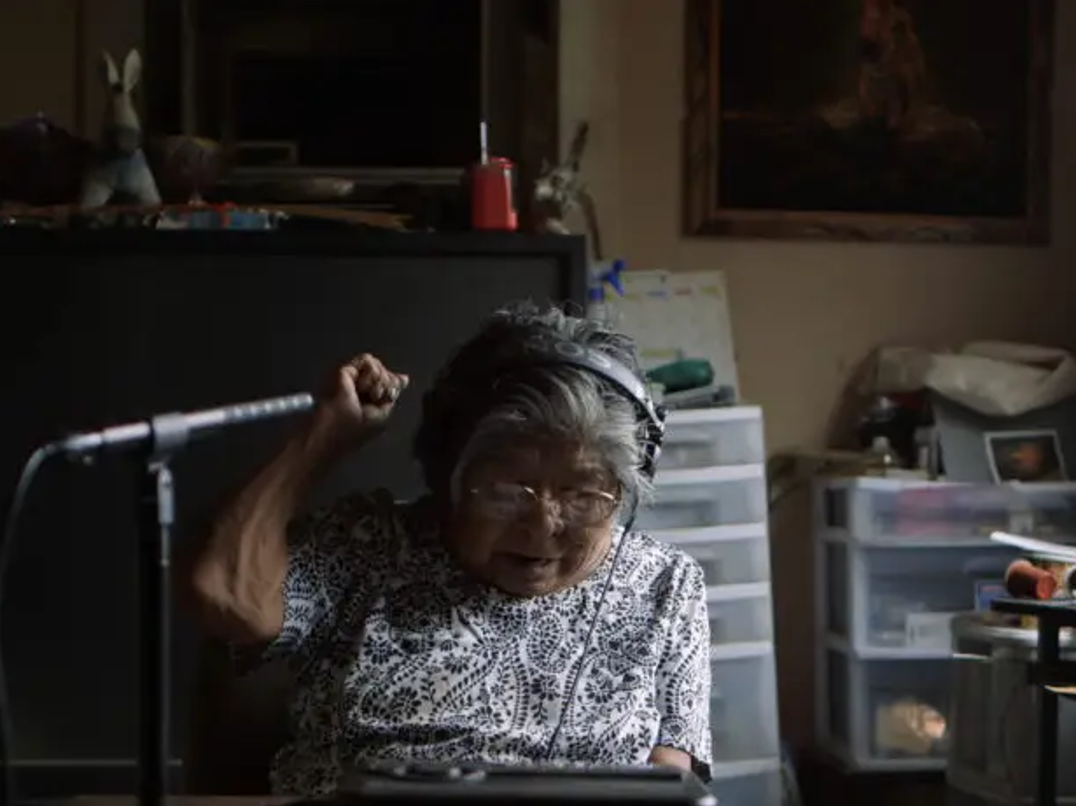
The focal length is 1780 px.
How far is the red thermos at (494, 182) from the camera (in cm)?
307.4
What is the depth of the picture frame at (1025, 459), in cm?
349.8
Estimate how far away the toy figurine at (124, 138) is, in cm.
303.7
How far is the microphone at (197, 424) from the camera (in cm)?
115.9
